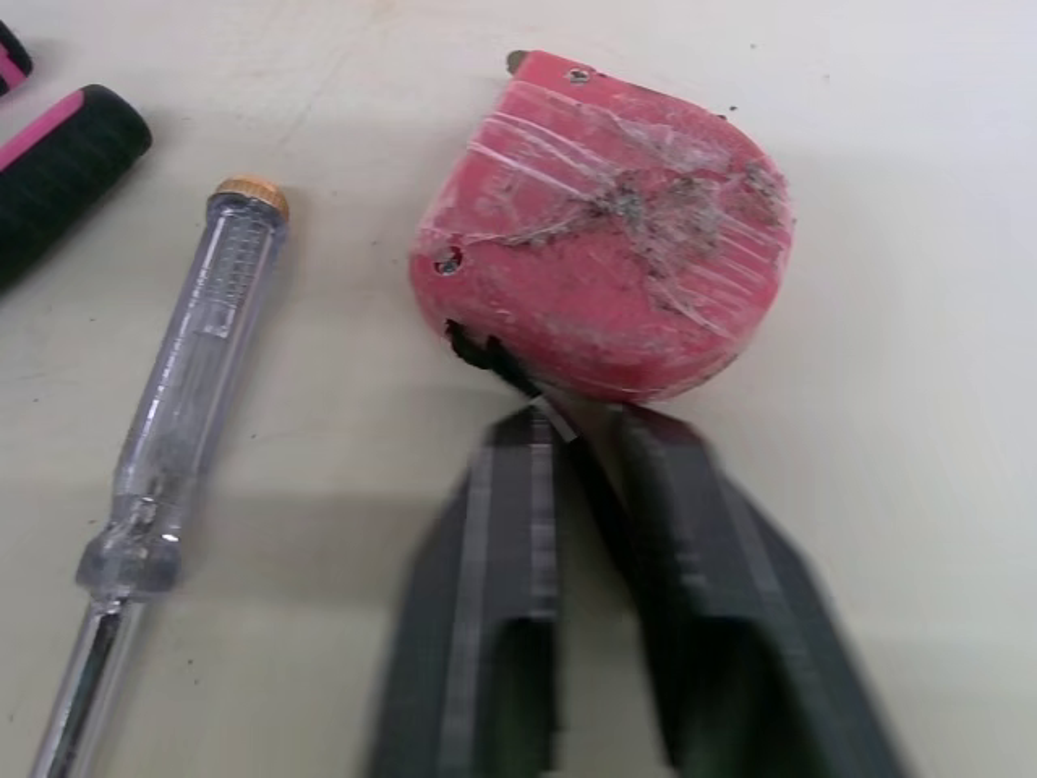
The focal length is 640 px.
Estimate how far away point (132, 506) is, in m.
0.087
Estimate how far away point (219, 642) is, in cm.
8.8
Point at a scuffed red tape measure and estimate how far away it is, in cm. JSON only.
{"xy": [606, 230], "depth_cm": 9.5}
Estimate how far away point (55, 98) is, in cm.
12.5
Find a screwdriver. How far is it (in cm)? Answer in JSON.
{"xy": [132, 563], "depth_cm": 8.4}
